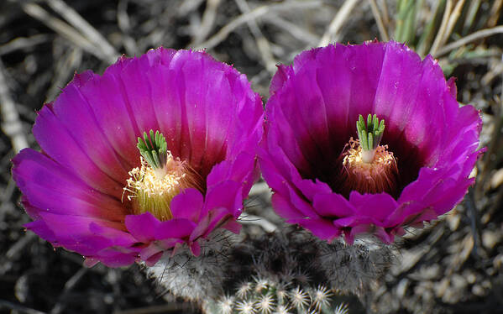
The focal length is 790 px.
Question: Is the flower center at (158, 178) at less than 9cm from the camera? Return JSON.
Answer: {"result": false}

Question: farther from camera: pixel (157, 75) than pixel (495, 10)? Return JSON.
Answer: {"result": false}

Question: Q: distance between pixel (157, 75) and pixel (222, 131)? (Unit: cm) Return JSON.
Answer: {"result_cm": 2.4}

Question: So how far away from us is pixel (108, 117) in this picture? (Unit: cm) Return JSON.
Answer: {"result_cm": 22.6}

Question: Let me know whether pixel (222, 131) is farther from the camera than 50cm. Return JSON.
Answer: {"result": false}

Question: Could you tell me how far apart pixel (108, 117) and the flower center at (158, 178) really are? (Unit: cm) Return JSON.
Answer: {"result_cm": 2.3}

